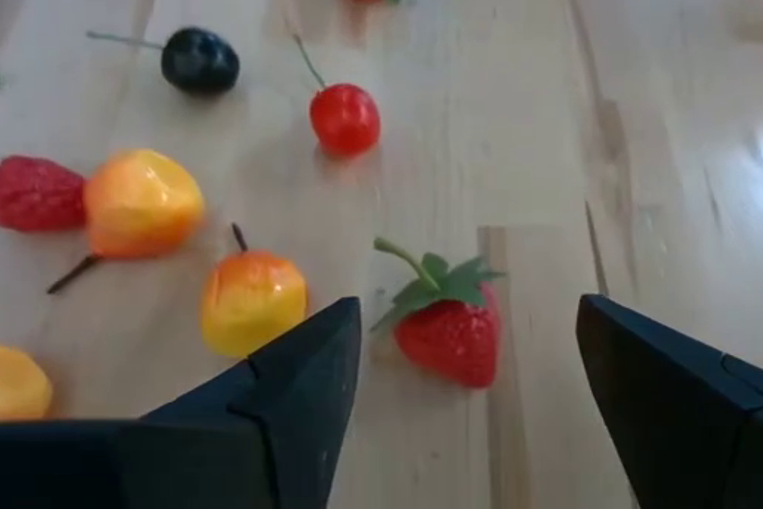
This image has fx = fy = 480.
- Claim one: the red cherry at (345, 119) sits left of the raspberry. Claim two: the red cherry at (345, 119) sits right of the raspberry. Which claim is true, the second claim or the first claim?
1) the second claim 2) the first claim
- 1
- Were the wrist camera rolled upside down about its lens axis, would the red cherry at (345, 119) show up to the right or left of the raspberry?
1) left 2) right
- 1
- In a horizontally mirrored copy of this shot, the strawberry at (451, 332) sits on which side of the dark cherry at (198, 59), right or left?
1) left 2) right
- 1
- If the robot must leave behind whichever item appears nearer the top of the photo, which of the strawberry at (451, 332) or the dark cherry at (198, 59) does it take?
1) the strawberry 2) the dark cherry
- 1
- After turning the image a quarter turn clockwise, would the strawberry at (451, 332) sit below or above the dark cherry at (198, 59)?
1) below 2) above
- 1
